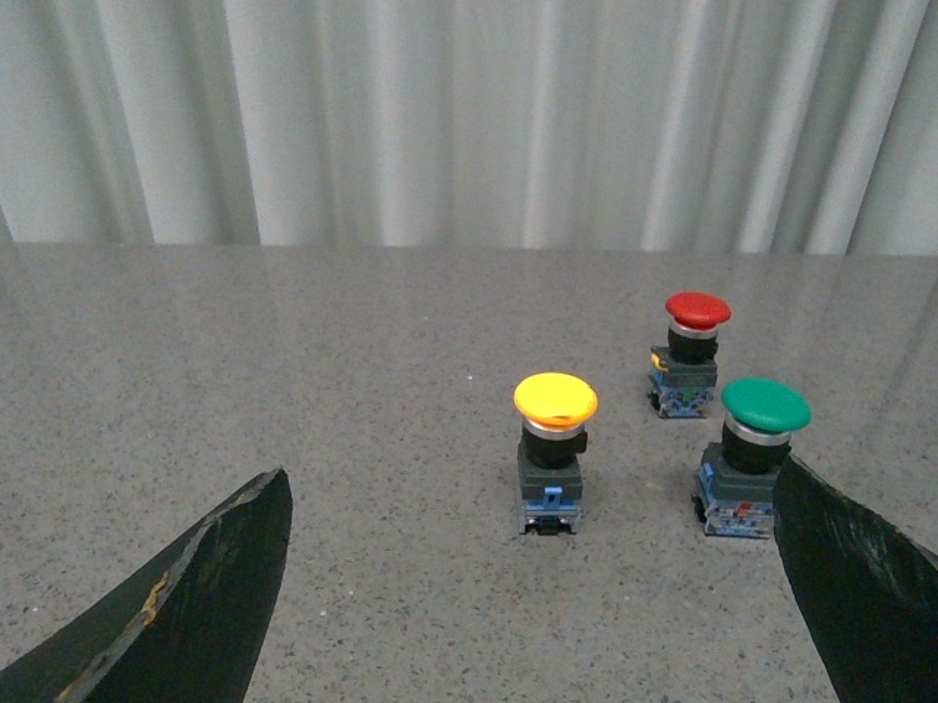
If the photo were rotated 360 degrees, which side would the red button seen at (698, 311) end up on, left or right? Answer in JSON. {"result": "right"}
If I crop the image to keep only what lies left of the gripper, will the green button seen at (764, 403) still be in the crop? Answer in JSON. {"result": "no"}
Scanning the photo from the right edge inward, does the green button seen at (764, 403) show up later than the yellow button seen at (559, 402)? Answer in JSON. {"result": "no"}
